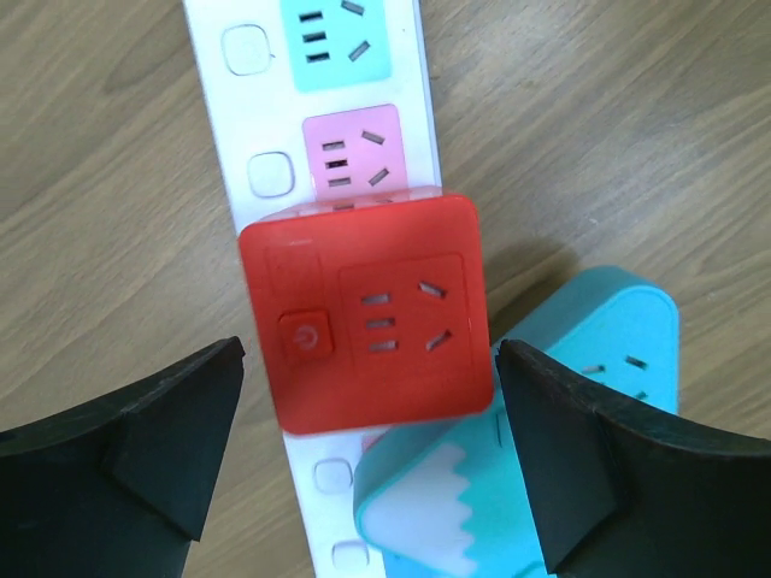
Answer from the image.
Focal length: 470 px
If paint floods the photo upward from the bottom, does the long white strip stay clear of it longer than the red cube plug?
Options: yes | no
yes
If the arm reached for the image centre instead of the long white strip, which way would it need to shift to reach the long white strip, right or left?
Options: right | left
left
